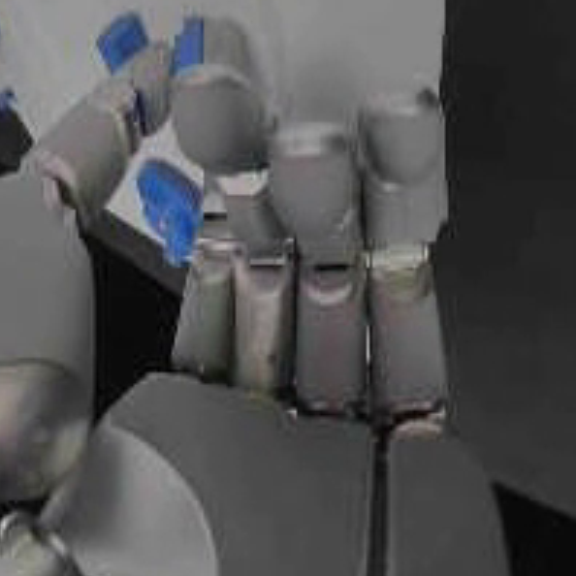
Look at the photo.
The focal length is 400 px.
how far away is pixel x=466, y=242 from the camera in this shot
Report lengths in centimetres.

15.4

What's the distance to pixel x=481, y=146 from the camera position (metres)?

0.118

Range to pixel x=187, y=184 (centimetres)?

21.2

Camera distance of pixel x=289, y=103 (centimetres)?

13.0

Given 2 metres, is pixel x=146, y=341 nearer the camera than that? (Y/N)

Y.

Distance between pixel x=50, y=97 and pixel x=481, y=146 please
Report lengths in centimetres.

25.1

